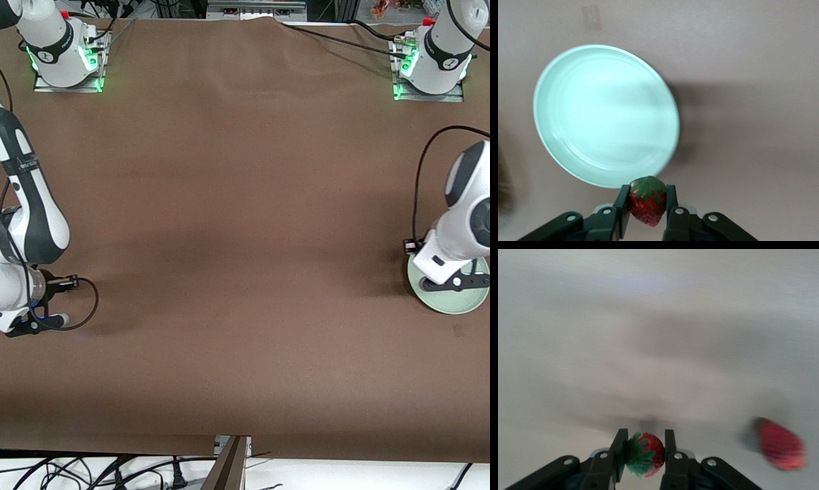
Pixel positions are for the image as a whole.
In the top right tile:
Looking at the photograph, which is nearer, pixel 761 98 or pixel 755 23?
pixel 755 23

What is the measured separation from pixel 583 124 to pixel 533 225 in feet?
0.807

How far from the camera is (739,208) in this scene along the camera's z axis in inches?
11.78

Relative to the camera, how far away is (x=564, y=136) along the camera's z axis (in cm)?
28.9

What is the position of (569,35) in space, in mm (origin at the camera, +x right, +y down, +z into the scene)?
(-119, -114, 253)

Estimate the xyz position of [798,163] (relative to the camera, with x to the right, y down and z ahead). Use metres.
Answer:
(0.191, 0.057, 0.266)

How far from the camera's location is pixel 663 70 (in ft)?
0.824

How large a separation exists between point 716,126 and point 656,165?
0.319 ft

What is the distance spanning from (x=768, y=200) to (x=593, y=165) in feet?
0.885

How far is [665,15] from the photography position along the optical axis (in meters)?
0.231

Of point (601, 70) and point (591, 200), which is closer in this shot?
point (601, 70)

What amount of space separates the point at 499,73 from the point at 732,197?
0.393 metres

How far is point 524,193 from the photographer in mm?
346

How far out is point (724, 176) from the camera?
0.938 ft

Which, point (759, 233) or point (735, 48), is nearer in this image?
point (735, 48)

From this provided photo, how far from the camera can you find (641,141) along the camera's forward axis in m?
0.281

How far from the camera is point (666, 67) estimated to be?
250mm
